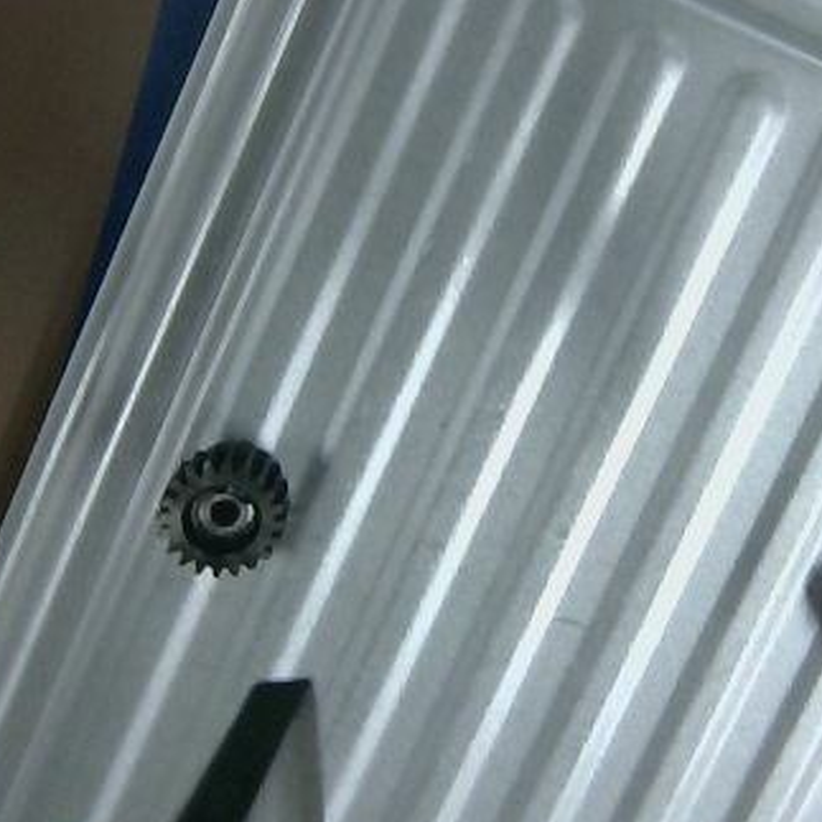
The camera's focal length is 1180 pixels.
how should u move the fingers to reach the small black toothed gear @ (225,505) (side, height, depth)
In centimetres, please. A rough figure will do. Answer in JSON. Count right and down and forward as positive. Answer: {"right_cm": -8, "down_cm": -1, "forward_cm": 5}
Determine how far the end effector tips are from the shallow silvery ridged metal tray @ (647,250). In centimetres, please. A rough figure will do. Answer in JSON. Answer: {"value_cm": 9}
